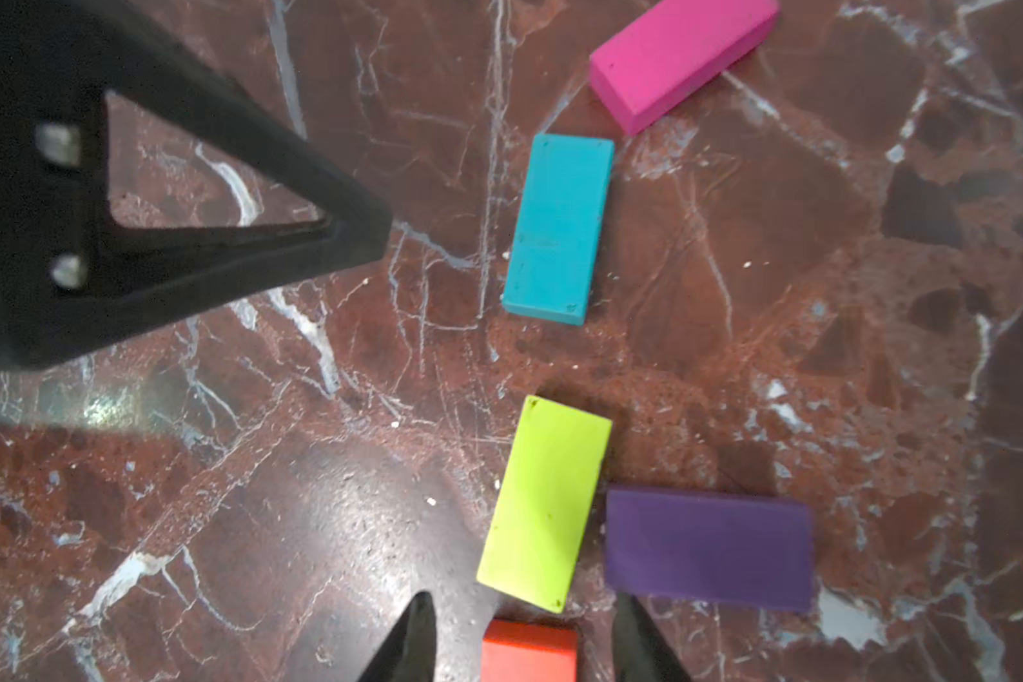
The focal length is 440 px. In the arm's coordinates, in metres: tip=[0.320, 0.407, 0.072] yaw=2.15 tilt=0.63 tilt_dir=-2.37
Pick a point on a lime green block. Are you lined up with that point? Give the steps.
Lime green block: at (537, 530)
Spot straight below the gripper: (542, 554)
Error right in the image: about -0.001 m
Error up in the image: about 0.007 m
Image right, in the arm's axes = (cos(yaw), sin(yaw)) = (cos(2.15), sin(2.15)) = (-0.547, 0.837)
Image up, in the arm's axes = (-sin(yaw), cos(yaw)) = (-0.837, -0.547)
Move = error right * image right + error up * image up = -0.001 * (-0.547, 0.837) + 0.007 * (-0.837, -0.547) = (-0.005, -0.005) m
Goal = tip + move = (0.320, 0.407) + (-0.005, -0.005) = (0.315, 0.402) m
Distance to move = sqrt((-0.005)^2 + (-0.005)^2) = 0.007 m
Lined up (within 0.02 m)? 0.007 < 0.02, so yes
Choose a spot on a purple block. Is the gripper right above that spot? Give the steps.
Purple block: at (726, 548)
Spot straight below the gripper: (542, 554)
Error right in the image: about 0.056 m
Error up in the image: about 0.004 m
Image right, in the arm's axes = (cos(yaw), sin(yaw)) = (cos(2.15), sin(2.15)) = (-0.547, 0.837)
Image up, in the arm's axes = (-sin(yaw), cos(yaw)) = (-0.837, -0.547)
Move = error right * image right + error up * image up = 0.056 * (-0.547, 0.837) + 0.004 * (-0.837, -0.547) = (-0.034, 0.045) m
Goal = tip + move = (0.320, 0.407) + (-0.034, 0.045) = (0.286, 0.452) m
Distance to move = sqrt((-0.034)^2 + 0.045^2) = 0.056 m
Lined up (within 0.02 m)? 0.056 >= 0.02, so no
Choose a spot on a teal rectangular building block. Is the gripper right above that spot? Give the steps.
Teal rectangular building block: at (571, 162)
Spot straight below the gripper: (542, 554)
Error right in the image: about 0.011 m
Error up in the image: about 0.124 m
Image right, in the arm's axes = (cos(yaw), sin(yaw)) = (cos(2.15), sin(2.15)) = (-0.547, 0.837)
Image up, in the arm's axes = (-sin(yaw), cos(yaw)) = (-0.837, -0.547)
Move = error right * image right + error up * image up = 0.011 * (-0.547, 0.837) + 0.124 * (-0.837, -0.547) = (-0.110, -0.059) m
Goal = tip + move = (0.320, 0.407) + (-0.110, -0.059) = (0.210, 0.348) m
Distance to move = sqrt((-0.110)^2 + (-0.059)^2) = 0.125 m
Lined up (within 0.02 m)? 0.125 >= 0.02, so no
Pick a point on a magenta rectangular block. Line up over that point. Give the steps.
Magenta rectangular block: at (713, 19)
Spot straight below the gripper: (542, 554)
Error right in the image: about 0.061 m
Error up in the image: about 0.170 m
Image right, in the arm's axes = (cos(yaw), sin(yaw)) = (cos(2.15), sin(2.15)) = (-0.547, 0.837)
Image up, in the arm's axes = (-sin(yaw), cos(yaw)) = (-0.837, -0.547)
Move = error right * image right + error up * image up = 0.061 * (-0.547, 0.837) + 0.170 * (-0.837, -0.547) = (-0.176, -0.042) m
Goal = tip + move = (0.320, 0.407) + (-0.176, -0.042) = (0.144, 0.365) m
Distance to move = sqrt((-0.176)^2 + (-0.042)^2) = 0.181 m
Lined up before the move (within 0.02 m)? 0.181 >= 0.02, so no
